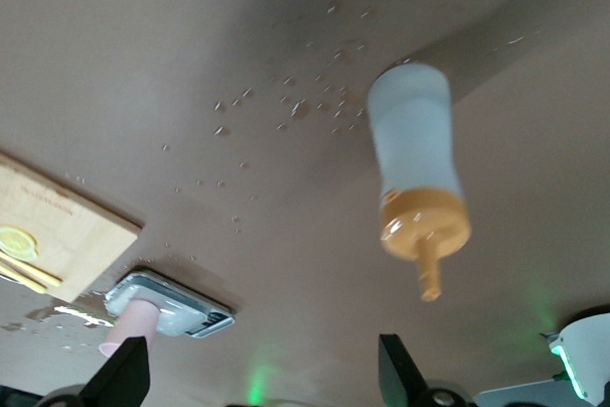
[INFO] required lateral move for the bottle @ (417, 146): right
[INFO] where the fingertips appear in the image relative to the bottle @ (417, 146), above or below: below
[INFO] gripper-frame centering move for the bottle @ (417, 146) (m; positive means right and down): [0.102, -0.083]
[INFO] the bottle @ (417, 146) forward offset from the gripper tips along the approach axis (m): 0.121
